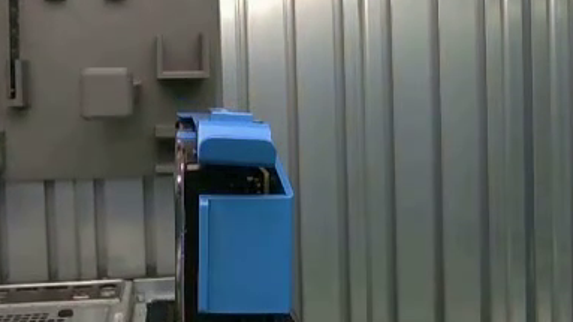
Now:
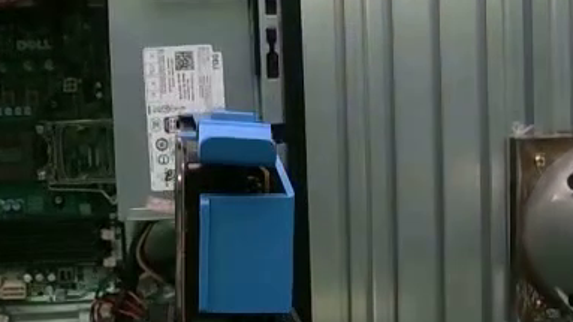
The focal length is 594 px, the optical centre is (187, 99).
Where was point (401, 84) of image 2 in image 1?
out of view
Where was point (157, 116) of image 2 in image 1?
out of view
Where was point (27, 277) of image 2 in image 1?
out of view
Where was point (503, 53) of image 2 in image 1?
out of view
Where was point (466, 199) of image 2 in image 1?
out of view
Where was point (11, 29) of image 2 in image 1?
out of view
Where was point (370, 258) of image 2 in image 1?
out of view
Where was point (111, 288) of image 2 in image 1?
out of view
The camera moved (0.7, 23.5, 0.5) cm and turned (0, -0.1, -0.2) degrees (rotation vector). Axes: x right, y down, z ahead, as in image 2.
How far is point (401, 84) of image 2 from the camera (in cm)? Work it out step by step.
Match in image 1: out of view, so can't triangulate
Estimated depth: about 48.7 cm
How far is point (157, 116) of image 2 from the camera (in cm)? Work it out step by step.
Match in image 1: out of view, so can't triangulate
Estimated depth: about 32.1 cm
